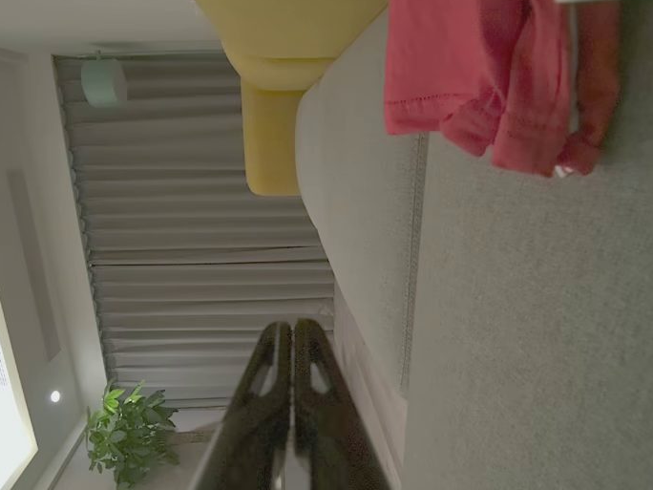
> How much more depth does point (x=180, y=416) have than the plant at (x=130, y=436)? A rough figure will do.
0.9 meters.
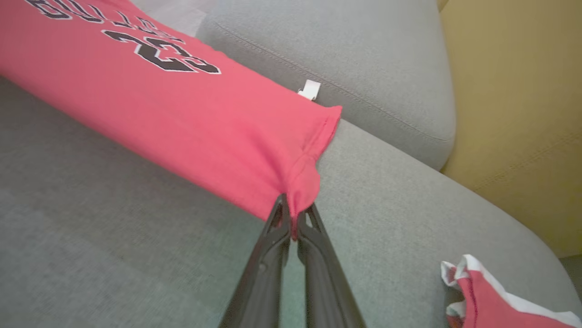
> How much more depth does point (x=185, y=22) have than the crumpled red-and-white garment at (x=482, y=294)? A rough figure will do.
0.7 meters.
